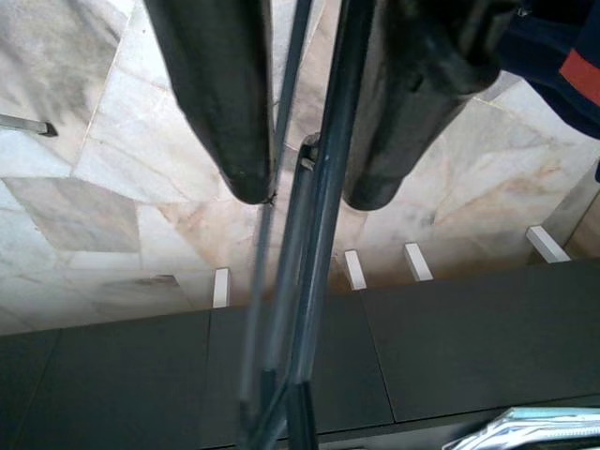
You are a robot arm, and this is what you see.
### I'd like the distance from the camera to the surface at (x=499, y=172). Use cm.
103.0 cm

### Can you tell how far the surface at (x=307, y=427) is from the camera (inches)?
3.1 in

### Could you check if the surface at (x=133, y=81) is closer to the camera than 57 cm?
Nope

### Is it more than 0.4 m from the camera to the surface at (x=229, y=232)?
Yep

